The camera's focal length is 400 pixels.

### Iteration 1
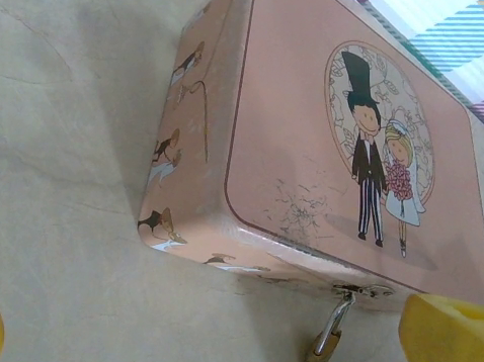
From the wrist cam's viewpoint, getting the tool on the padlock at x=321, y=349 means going down.

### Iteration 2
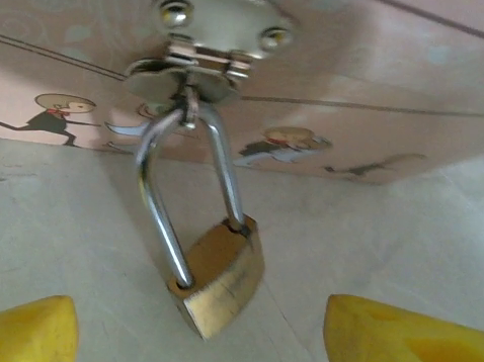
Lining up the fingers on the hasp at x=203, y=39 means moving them 0.00 meters to the right and 0.06 meters up.
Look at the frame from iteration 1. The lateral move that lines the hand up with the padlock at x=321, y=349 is 0.08 meters to the right.

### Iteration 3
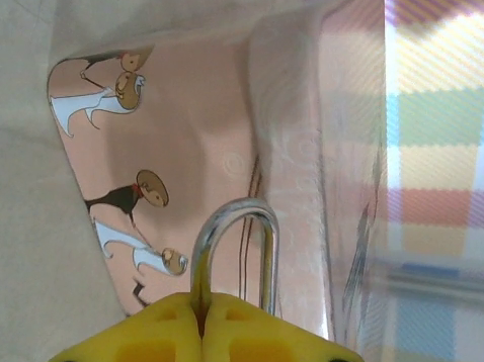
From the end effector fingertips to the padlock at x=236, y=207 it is 0.03 meters.
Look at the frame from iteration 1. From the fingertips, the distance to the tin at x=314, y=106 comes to 0.16 meters.
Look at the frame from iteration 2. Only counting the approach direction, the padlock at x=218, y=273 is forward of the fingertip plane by 0.01 meters.
